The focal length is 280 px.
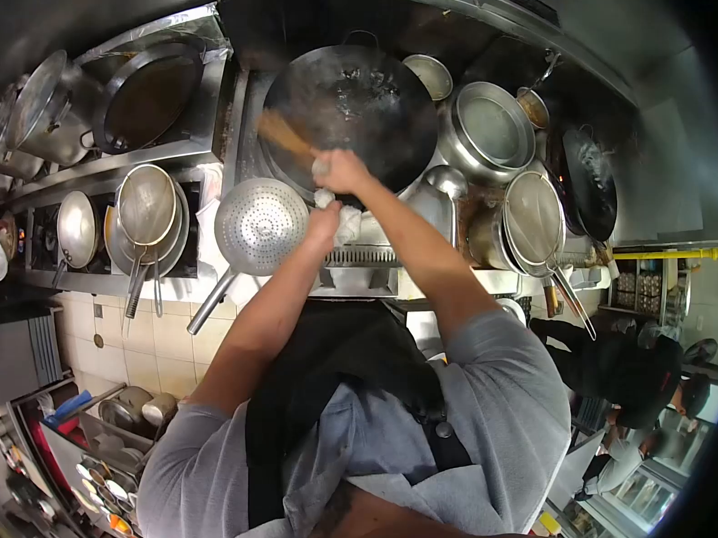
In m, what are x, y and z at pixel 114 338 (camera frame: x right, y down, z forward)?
(-1.639, 0.510, 1.312)

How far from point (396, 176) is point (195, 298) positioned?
740 millimetres

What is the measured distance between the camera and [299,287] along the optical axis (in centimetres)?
48.5

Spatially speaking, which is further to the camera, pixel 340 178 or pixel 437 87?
pixel 437 87

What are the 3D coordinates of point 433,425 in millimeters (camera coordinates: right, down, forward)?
(66, 131, 203)

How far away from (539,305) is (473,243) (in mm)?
1276

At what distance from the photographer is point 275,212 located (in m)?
0.74

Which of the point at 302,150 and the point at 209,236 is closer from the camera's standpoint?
the point at 302,150

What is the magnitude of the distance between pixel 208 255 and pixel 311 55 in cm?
64.4

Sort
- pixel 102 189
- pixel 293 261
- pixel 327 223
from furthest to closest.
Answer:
1. pixel 102 189
2. pixel 327 223
3. pixel 293 261

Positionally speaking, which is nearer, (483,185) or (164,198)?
(164,198)

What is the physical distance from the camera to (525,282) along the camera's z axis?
865 mm

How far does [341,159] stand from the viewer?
1.746 feet

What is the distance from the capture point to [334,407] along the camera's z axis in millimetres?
271

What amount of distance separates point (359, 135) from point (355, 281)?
0.41 m

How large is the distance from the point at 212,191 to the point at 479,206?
2.771 ft

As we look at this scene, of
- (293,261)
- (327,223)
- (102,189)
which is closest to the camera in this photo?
(293,261)

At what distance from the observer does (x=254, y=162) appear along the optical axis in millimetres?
783

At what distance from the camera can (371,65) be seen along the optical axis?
0.63 meters

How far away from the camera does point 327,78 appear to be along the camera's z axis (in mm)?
648

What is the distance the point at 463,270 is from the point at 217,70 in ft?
2.91

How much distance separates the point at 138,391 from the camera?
50.18 inches

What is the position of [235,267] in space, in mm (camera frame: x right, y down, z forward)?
(-326, -3, 693)
